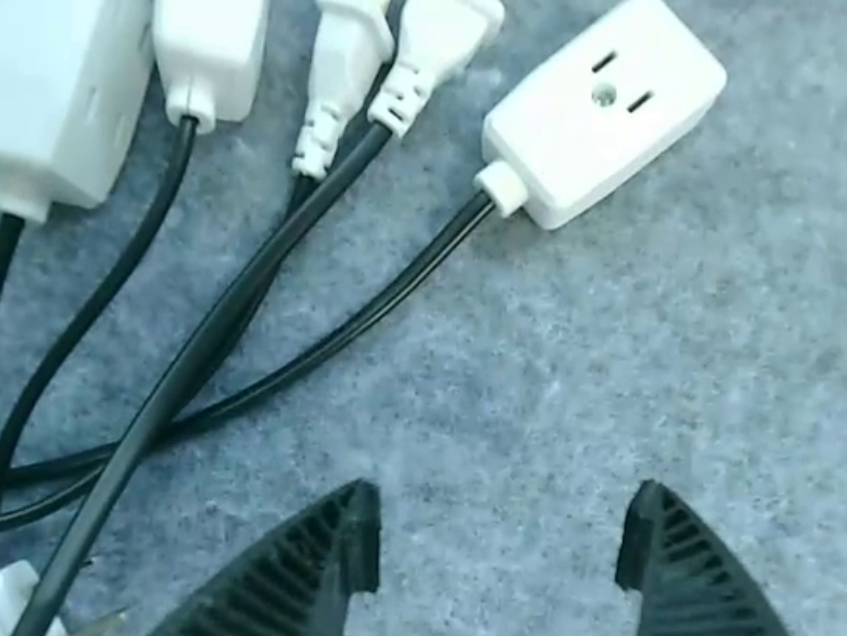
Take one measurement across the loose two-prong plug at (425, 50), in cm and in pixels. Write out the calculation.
Actual size ≈ 1.5 cm
Edges: (400, 28), (452, 75)
Size in the image = √((452 - 400)² + (75 - 28)²) = 70 px
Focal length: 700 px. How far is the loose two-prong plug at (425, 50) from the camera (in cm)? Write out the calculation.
Distance = focal length × actual size / size in the image = 700 × 1.5 / 70 = 15.0 cm
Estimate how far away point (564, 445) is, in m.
0.158
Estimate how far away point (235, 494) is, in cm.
15.2
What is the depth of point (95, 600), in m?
0.147
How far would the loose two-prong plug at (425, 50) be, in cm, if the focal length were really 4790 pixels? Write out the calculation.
Distance = focal length × actual size / size in the image = 4790 × 1.5 / 70 = 102.6 cm
